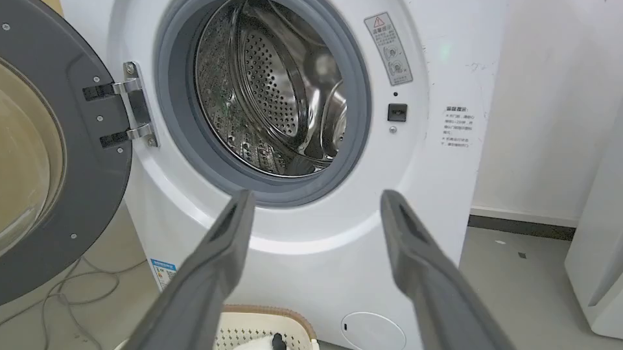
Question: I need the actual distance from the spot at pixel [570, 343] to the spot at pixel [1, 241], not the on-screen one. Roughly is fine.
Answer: 97 centimeters

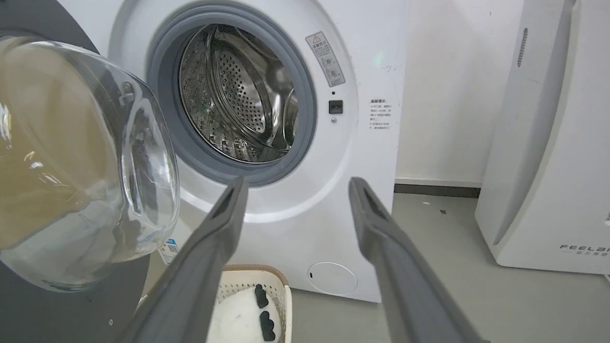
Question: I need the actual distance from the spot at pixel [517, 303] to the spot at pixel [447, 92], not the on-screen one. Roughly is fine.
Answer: 60 centimeters

